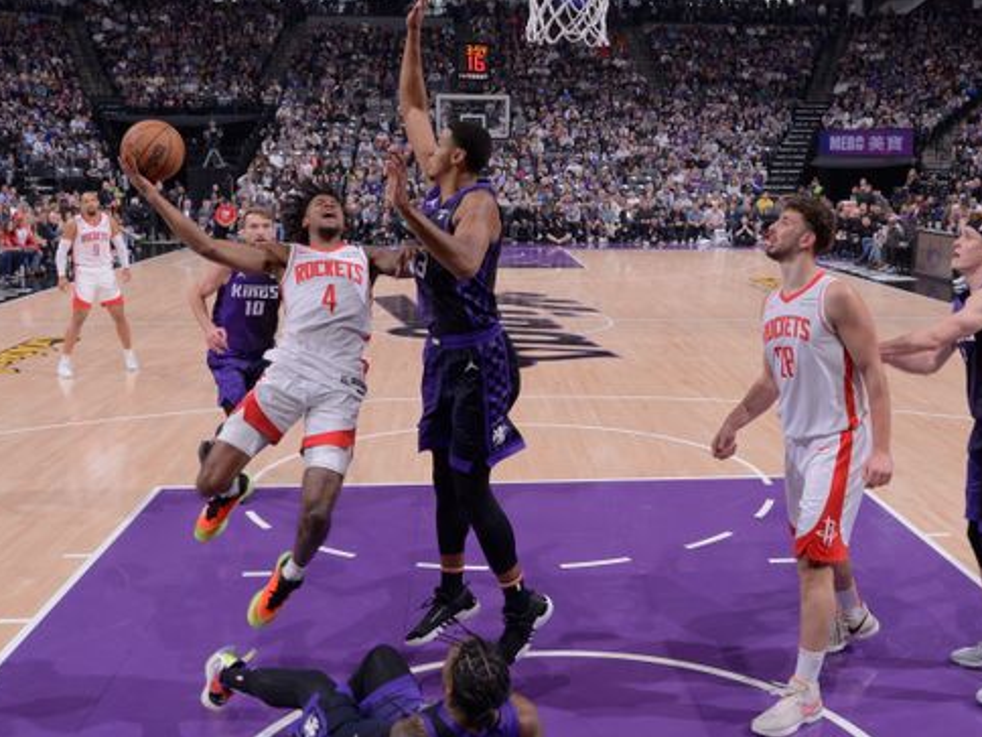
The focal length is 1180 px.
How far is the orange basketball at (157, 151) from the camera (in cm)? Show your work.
Edges: (119, 151), (186, 151)
True size ≈ 27.3 cm
Apparent size = 186 − 119 = 67 px
Depth = focal length × true size / apparent size = 1180 × 27.3 / 67 = 480.8 cm
